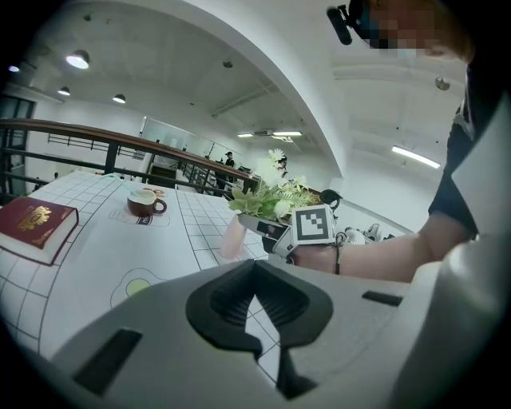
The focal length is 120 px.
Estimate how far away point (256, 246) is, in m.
0.434
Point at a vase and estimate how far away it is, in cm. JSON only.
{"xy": [233, 239], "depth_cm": 30.5}
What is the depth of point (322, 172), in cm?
391.5
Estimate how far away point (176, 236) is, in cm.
30.9
